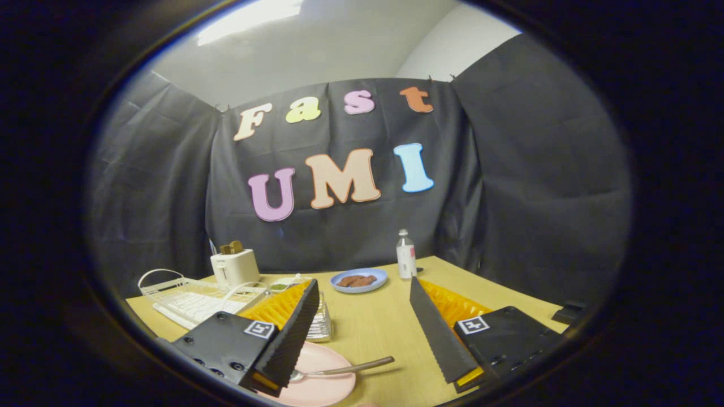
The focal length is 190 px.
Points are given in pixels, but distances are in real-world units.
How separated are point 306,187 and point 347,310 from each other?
0.76 metres

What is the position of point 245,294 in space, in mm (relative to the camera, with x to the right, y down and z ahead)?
(-427, 335, 480)

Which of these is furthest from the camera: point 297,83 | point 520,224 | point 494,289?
point 297,83

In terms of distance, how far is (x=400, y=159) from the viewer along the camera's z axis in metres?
0.94

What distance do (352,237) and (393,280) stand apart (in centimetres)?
39.1

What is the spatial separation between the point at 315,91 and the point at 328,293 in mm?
1433

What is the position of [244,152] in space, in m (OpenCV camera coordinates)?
(-0.815, -0.446, 0.978)

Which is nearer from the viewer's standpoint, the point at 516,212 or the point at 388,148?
the point at 516,212

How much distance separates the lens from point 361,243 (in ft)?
3.04

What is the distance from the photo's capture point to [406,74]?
137.3 cm

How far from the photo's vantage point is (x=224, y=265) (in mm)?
473

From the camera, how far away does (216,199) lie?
0.89 metres

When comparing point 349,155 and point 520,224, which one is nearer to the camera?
point 520,224

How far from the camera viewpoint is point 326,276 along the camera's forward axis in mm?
734

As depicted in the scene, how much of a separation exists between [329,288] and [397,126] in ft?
3.24

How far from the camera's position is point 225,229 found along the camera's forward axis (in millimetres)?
902

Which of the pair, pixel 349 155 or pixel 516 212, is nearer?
pixel 516 212

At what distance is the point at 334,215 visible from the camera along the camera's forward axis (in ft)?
3.11

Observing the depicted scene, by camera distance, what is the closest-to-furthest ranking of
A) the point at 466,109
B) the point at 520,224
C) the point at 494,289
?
1. the point at 494,289
2. the point at 520,224
3. the point at 466,109

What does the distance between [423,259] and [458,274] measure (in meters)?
0.30

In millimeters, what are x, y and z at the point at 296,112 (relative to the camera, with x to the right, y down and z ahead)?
(-484, -776, 1035)

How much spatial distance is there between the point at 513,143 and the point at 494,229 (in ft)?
1.65

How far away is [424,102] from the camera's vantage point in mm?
958
